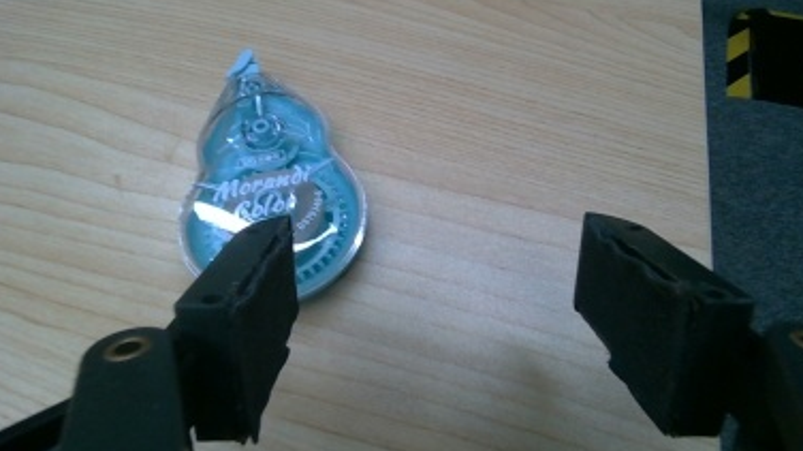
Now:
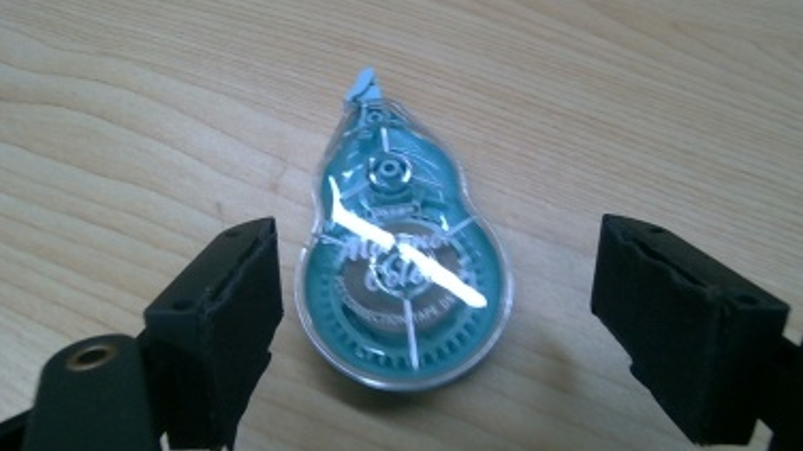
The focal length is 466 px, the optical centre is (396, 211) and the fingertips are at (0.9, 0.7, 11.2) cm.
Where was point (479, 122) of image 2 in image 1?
[351, 90]
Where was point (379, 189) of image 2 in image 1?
[253, 144]
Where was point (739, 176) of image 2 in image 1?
[572, 116]
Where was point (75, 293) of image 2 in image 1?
out of view
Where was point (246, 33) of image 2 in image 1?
[145, 32]
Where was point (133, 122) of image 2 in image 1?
[36, 114]
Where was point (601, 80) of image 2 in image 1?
[459, 48]
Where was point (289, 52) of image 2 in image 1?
[185, 45]
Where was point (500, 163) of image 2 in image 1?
[369, 122]
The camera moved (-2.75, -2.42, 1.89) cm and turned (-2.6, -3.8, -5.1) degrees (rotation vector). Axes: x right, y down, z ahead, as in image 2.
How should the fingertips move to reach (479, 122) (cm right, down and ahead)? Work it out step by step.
Same point in image 1: (351, 90)
Lens distortion: small
With the camera's turn undone = (351, 90) rotated by (2.6, 3.8, 5.1) degrees = (394, 65)
Shift in x = 394 - 479 = -85 px
Pixels from centre = 394 - 396 = -2 px
Depth = (focal length * move right - pixels from centre * move ahead) / shift = (466 * (-2.75) - (-2) * 1.89) / (-85) = (-1281.5 - (-3.78)) / (-85) = -1277.72 / (-85) = 15.0 cm
Right of the camera = (x - centre x) * depth / focal length = (479 - 396) * 15.0 / 466 = 2.7 cm
Down from the camera = (y - centre y) * depth / focal length = (122 - 211) * 15.0 / 466 = -2.9 cm
From the fingertips = (right, down, depth) - fingertips = (2.7, -2.9, 15.0) - (0.9, 0.7, 11.2) = (1.8, -3.6, 3.8) cm
Is that point where the fingertips would close? no
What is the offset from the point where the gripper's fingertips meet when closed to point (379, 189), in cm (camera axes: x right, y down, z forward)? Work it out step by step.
Same point in image 1: (253, 144)
Lens distortion: small
With the camera's turn undone = (253, 144) rotated by (2.6, 3.8, 5.1) degrees = (292, 113)
Shift in x = 292 - 379 = -87 px
Pixels from centre = 292 - 396 = -104 px
Depth = (focal length * move right - pixels from centre * move ahead) / shift = (466 * (-2.75) - (-104) * 1.89) / (-87) = (-1281.5 - (-196.56)) / (-87) = -1084.94 / (-87) = 12.5 cm
Right of the camera = (x - centre x) * depth / focal length = (379 - 396) * 12.5 / 466 = -0.5 cm
Down from the camera = (y - centre y) * depth / focal length = (189 - 211) * 12.5 / 466 = -0.6 cm
From the fingertips = (right, down, depth) - fingertips = (-0.5, -0.6, 12.5) - (0.9, 0.7, 11.2) = (-1.4, -1.3, 1.3) cm
Is that point where the fingertips would close? maybe
